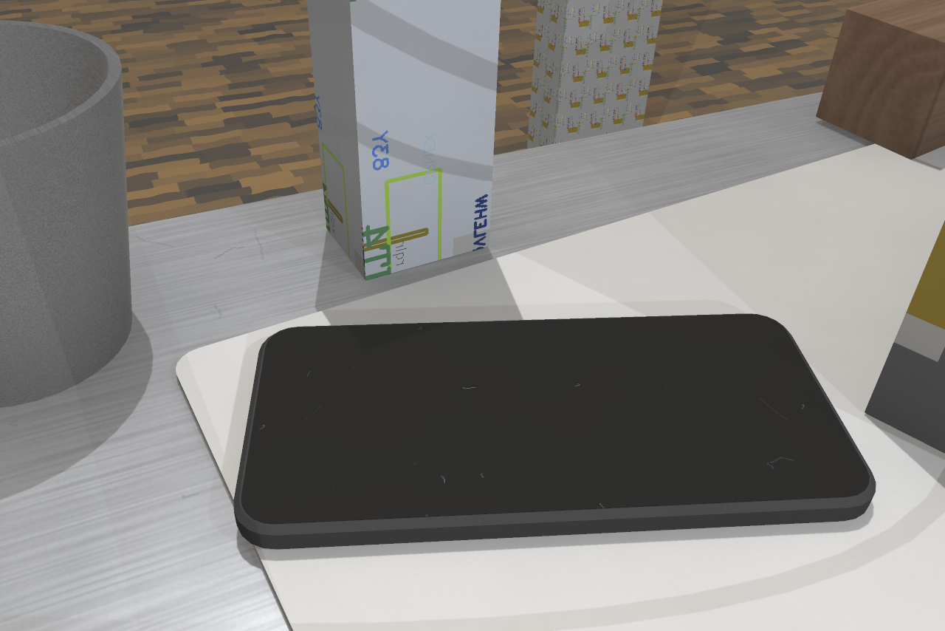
How far off is the spot at pixel column 117, row 9 from whoever took this picture, in cm? -> 317.0 centimeters from the camera.
Where along the depth axis is the phone near column 539, row 431, counting from the camera, in cm? -> Close to 22.3 centimeters.
Camera-to-spot at pixel column 502, row 142 range, in cm? -> 242.4 centimeters or so.
camera to the spot at pixel column 512, row 220 distance pls
[cm] -> Roughly 32.5 centimeters from the viewpoint.
